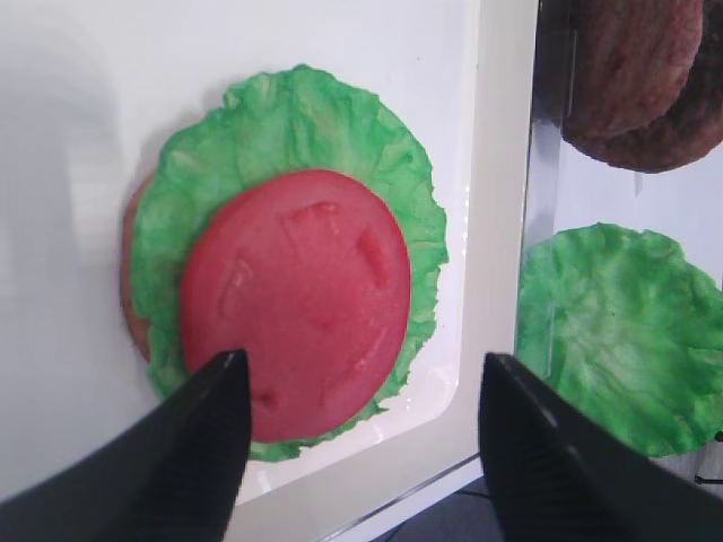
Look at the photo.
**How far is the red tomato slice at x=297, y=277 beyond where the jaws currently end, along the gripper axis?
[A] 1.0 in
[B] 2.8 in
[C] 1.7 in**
C

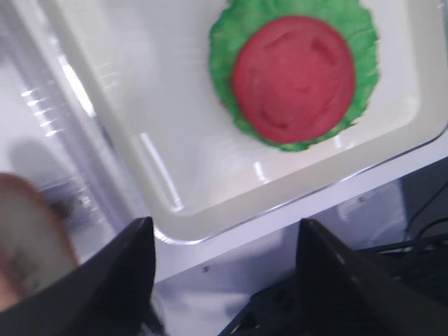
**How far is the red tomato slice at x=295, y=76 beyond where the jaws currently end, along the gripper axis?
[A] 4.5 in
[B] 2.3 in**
A

